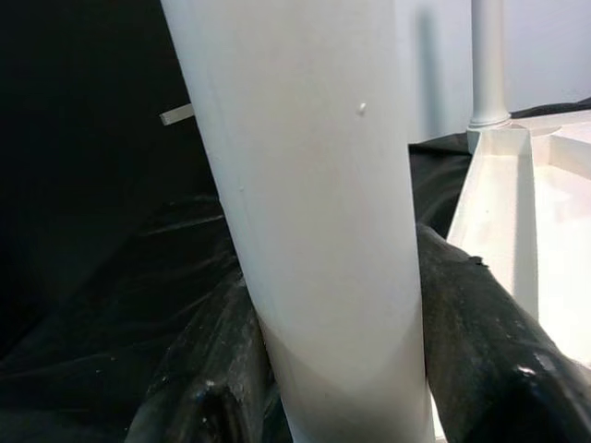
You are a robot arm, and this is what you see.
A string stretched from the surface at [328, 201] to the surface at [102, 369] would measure 23.6 cm.
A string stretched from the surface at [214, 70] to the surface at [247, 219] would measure 2.4 cm.
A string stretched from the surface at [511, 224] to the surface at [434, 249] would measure 21.4 cm.
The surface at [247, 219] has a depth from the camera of 6.4 cm.
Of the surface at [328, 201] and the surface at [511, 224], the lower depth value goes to the surface at [328, 201].
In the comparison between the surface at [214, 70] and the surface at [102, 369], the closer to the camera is the surface at [214, 70].
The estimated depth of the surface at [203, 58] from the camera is 5.8 cm.
